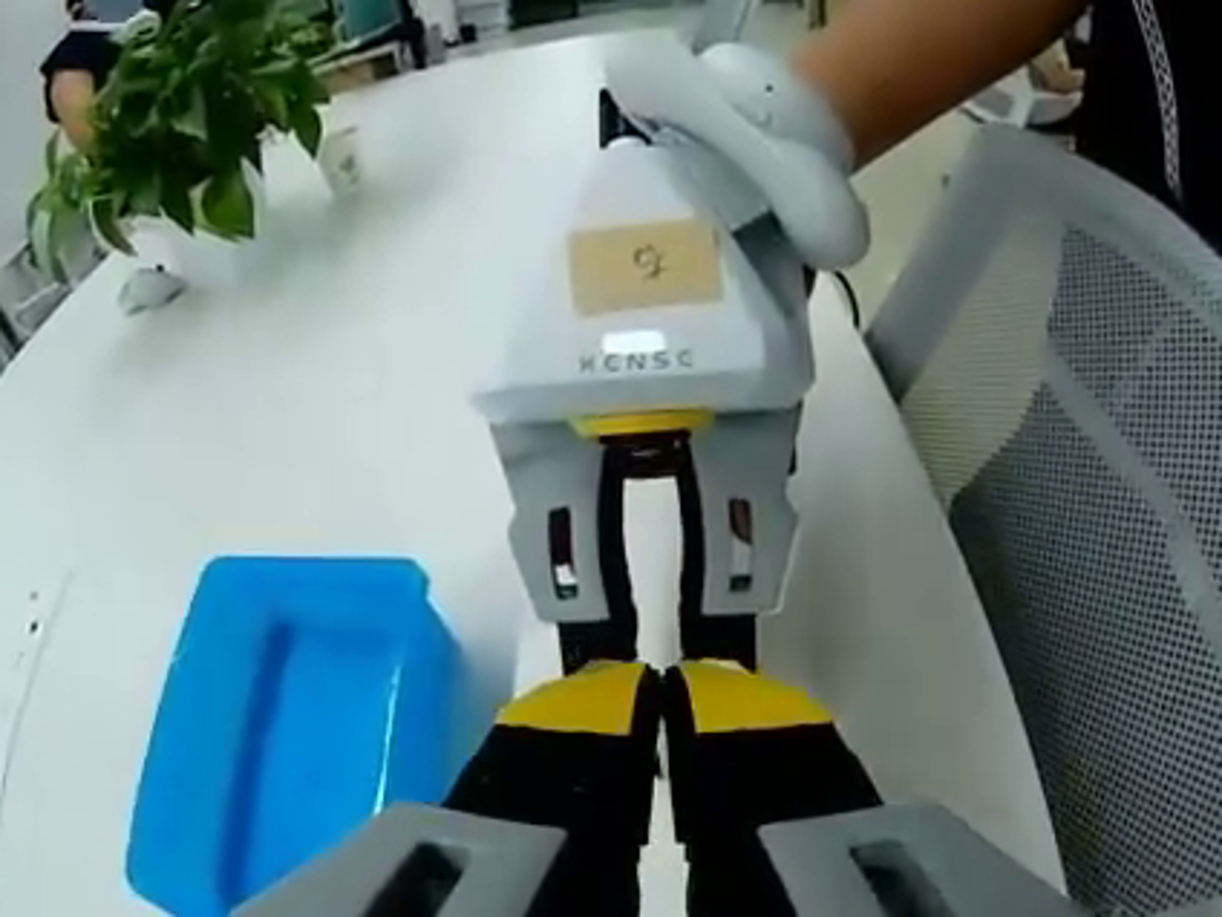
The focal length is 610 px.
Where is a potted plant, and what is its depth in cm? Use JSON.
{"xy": [214, 76], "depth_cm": 38.8}
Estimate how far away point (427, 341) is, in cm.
42.1
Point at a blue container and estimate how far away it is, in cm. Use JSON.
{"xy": [304, 719], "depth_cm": 21.1}
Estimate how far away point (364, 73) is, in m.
2.11
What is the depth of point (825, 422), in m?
0.33
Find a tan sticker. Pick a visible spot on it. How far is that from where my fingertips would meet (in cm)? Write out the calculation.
Where the fingertips would meet: pixel (675, 675), depth ≈ 11.6 cm
Tan sticker: pixel (641, 263), depth ≈ 10.0 cm
Ahead = object depth - fingertip depth = 10.0 - 11.6 = -1.6 cm
Right of the fingertips ≈ -0.6 cm
Down from the fingertips ≈ -7.9 cm
Total distance = √(ahead² + right² + down²) = √((-1.6)² + (-0.6)² + (-7.9)²) = 8.1 cm
